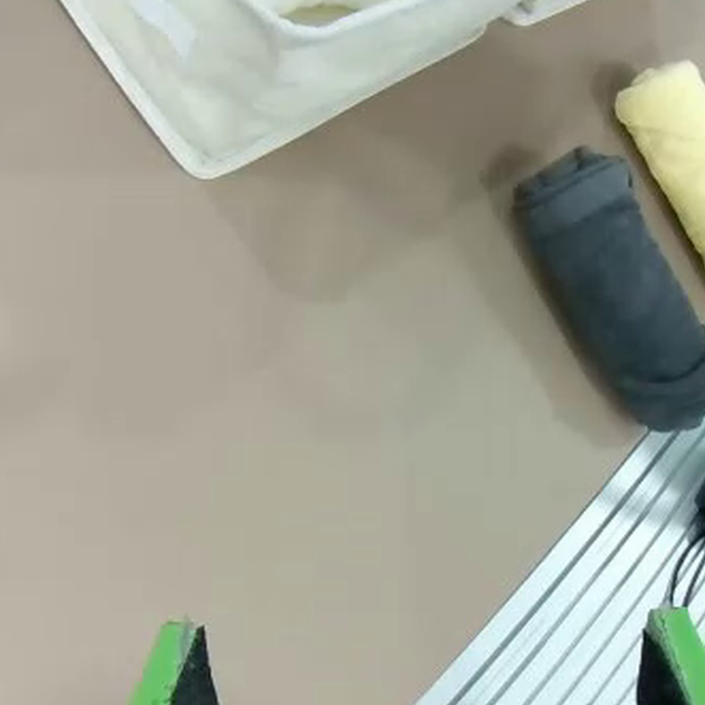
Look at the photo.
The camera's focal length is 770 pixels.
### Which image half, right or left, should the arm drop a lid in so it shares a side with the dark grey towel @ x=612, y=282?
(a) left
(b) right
b

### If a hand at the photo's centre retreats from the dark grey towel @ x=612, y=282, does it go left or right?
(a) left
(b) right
a

